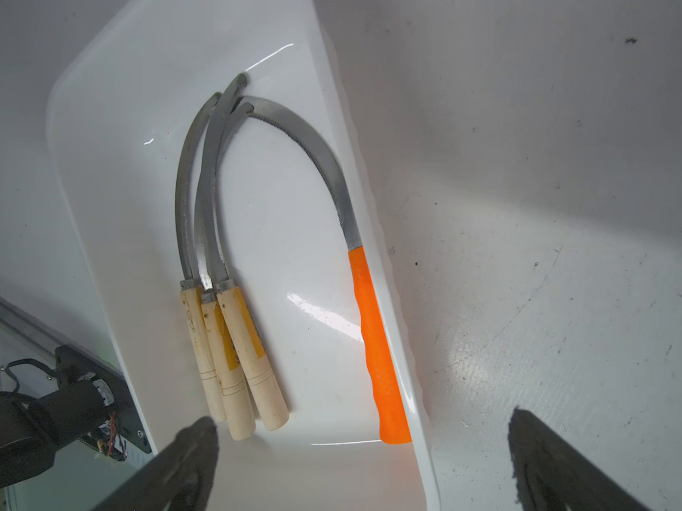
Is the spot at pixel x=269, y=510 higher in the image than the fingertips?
No.

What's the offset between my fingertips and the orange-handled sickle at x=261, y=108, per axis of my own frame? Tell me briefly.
6.1 cm left, 8.6 cm up and 18.0 cm forward from the fingertips.

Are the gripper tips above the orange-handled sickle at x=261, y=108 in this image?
No.

